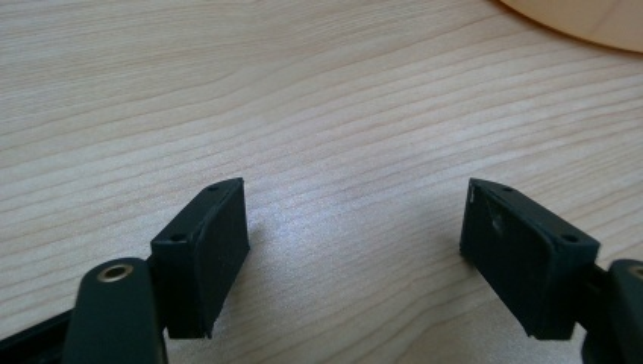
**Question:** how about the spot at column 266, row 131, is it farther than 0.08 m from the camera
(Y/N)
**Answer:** Y.

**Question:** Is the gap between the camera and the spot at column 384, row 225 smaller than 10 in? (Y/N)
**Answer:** Y.

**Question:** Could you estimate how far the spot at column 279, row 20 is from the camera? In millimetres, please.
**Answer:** 197 mm.

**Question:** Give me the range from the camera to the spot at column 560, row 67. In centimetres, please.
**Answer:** 18.8 cm.

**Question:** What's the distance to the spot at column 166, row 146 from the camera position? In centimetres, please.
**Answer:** 15.5 cm.

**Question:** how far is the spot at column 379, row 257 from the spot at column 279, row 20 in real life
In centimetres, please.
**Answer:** 15.1 cm.

